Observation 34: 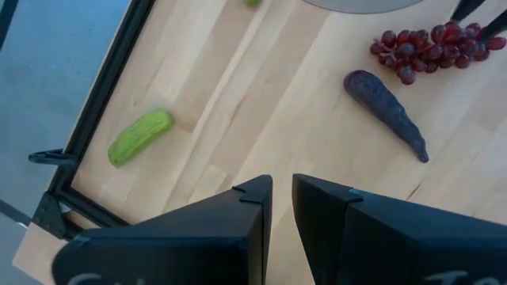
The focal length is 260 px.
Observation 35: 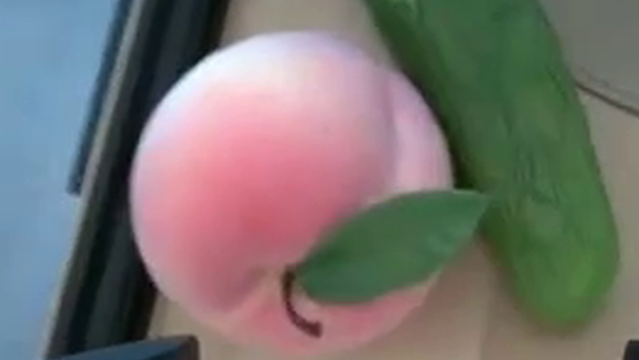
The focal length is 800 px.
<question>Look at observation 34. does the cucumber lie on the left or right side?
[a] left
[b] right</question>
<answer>[a] left</answer>
